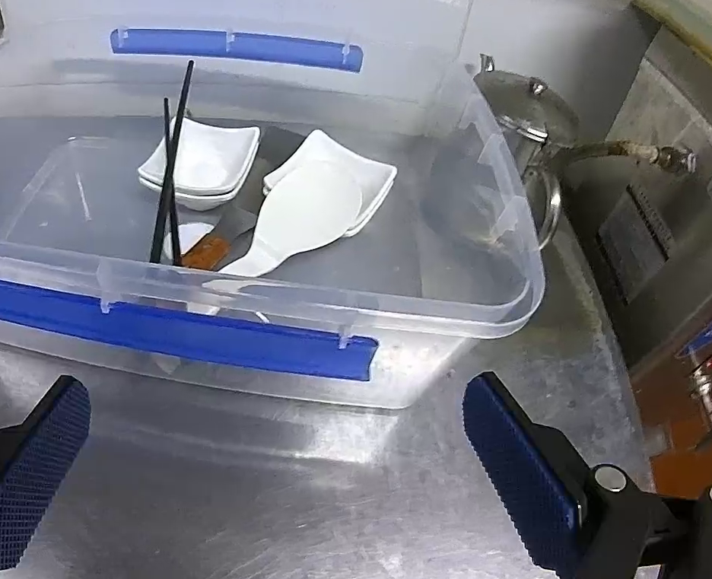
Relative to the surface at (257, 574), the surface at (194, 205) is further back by 4.9 inches.
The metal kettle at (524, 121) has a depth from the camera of 12.3 inches.
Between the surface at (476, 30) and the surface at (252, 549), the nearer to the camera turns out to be the surface at (252, 549).
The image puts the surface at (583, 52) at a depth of 16.3 inches.
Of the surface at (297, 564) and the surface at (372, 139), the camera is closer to the surface at (297, 564).
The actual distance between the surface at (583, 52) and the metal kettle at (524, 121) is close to 8.0 inches.
